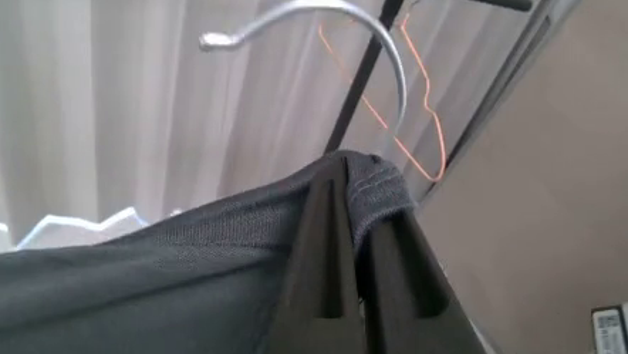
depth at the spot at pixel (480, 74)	5.6 ft
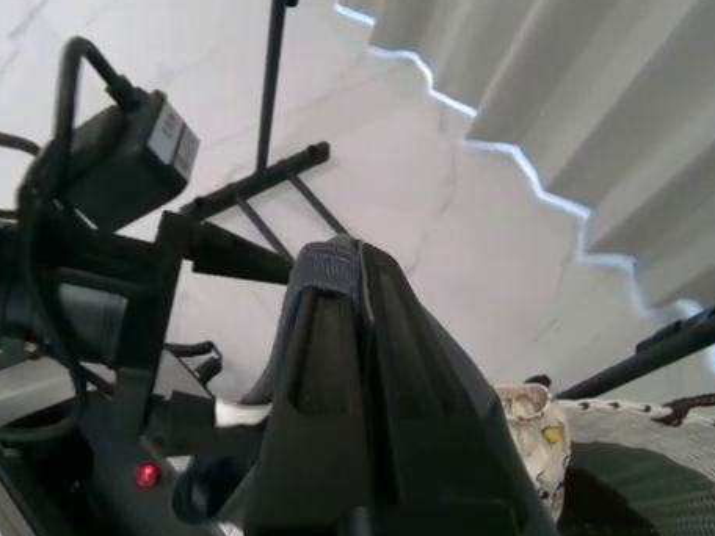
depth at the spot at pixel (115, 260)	0.8 ft
